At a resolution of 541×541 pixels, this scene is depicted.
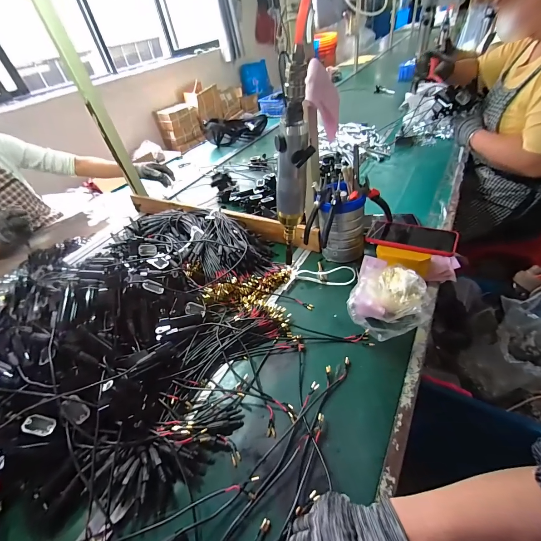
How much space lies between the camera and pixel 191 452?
0.397 meters

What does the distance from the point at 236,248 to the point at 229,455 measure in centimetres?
40.2

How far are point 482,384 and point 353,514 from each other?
0.574 m

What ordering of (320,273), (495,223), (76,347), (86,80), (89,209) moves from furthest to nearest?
1. (89,209)
2. (495,223)
3. (86,80)
4. (320,273)
5. (76,347)

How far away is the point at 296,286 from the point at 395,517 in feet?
1.366

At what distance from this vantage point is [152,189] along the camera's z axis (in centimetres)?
114.1

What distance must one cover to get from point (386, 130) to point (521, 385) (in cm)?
116.0

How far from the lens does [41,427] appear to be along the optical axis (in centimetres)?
43.5

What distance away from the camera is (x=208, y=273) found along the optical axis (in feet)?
2.063

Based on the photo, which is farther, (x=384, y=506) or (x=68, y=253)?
(x=68, y=253)

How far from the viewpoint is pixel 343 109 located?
2167 millimetres

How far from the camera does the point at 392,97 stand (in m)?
1.803

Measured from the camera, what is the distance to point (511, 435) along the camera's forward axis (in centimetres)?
53.4

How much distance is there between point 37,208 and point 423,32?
65.62 inches

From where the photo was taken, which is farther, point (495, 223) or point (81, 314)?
point (495, 223)

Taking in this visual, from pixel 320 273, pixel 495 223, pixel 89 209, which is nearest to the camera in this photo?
pixel 320 273

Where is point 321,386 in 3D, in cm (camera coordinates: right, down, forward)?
(8.1, 18.5, 44.9)

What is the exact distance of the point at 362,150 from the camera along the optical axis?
1.089 metres

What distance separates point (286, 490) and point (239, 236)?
0.505 metres

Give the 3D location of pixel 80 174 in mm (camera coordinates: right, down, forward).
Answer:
(-741, -375, 1094)

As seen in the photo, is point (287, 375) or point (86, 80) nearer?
point (287, 375)

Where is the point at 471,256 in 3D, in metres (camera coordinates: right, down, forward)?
(0.790, -0.054, 1.106)

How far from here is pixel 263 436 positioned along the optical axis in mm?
412
